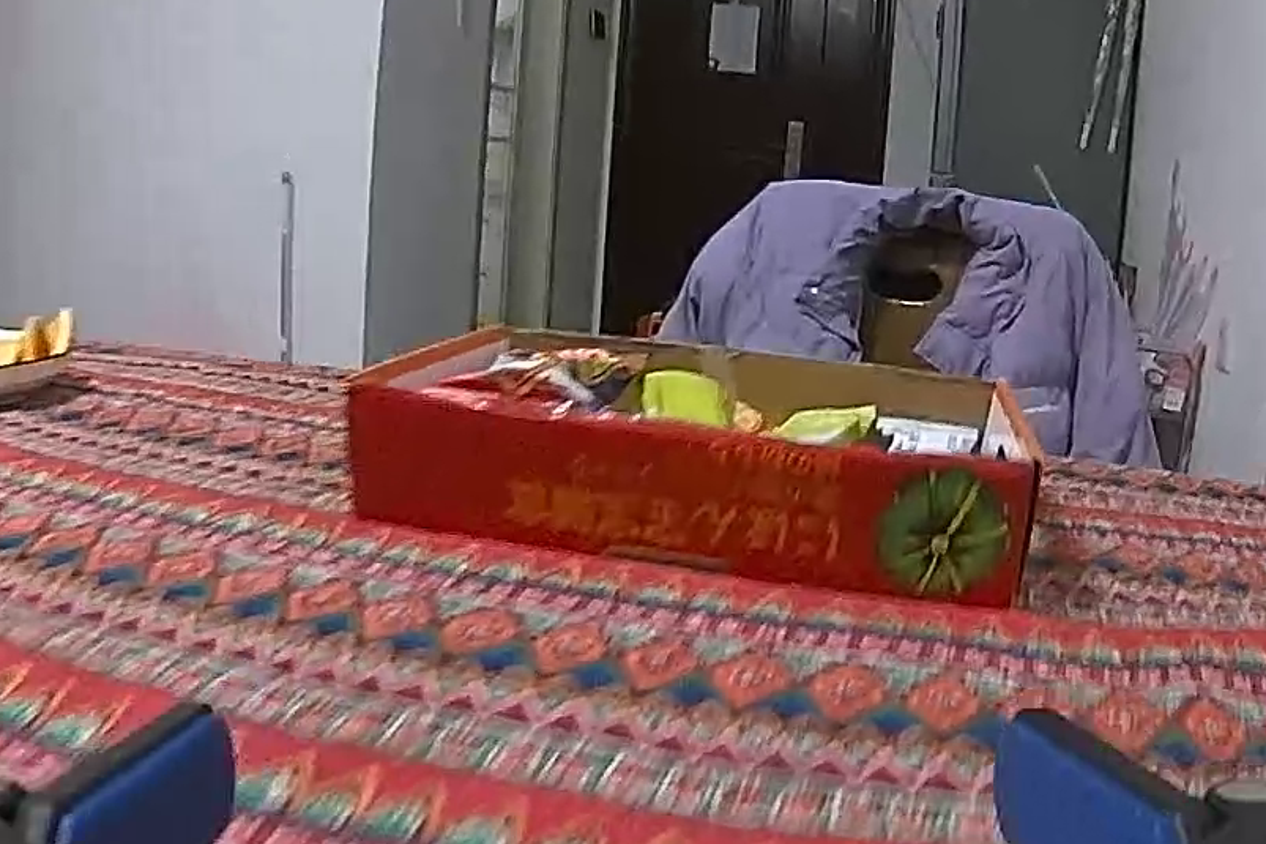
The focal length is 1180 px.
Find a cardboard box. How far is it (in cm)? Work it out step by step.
Position in the image: (882, 522)
Edge pixels: (349, 420), (1033, 497)
Size in the image = √((1033 - 349)² + (497 - 420)²) = 688 px
True size ≈ 31.9 cm
Depth = focal length × true size / size in the image = 1180 × 31.9 / 688 = 54.7 cm
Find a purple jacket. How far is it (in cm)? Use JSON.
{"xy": [1039, 316], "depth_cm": 132.2}
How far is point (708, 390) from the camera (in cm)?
66.0
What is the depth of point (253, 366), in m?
0.924
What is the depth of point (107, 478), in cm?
59.6
